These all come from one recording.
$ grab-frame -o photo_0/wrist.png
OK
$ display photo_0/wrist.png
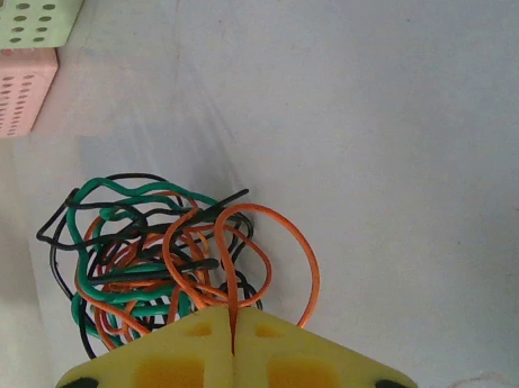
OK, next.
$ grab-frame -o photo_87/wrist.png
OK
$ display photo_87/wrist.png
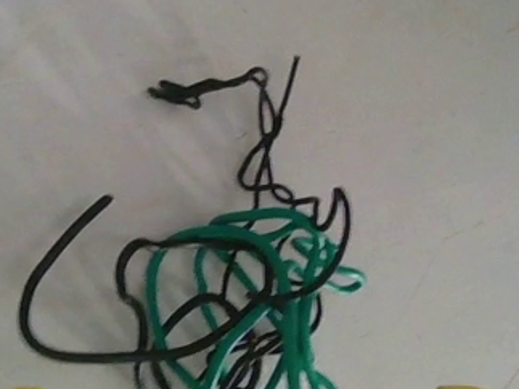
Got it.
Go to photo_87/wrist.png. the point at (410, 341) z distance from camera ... 22.7 cm
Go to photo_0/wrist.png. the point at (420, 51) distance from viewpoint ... 9.9 cm
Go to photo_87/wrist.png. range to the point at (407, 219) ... 22.7 cm
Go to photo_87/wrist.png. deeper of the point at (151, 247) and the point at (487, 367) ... The point at (487, 367)
